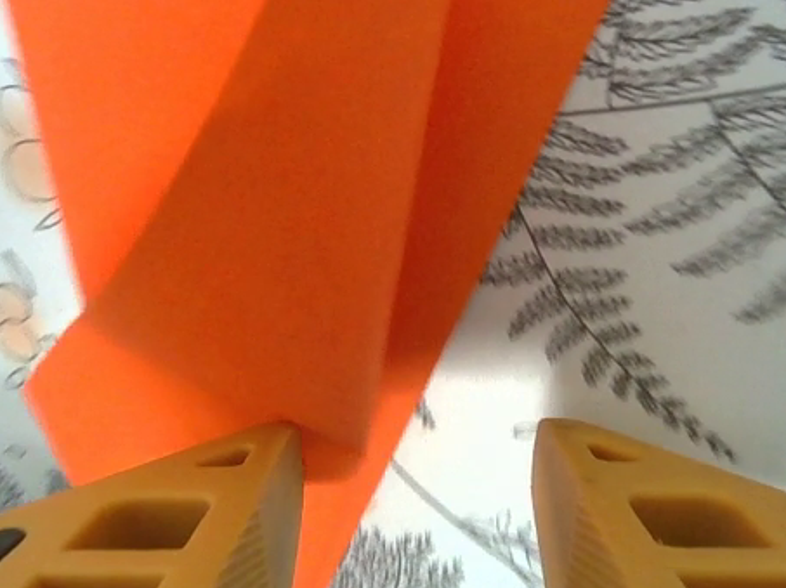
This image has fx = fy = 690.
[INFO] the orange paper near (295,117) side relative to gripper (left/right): left
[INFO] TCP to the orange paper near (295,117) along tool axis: 1.7cm
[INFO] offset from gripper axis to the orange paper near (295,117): left by 1.6cm, up by 4.3cm
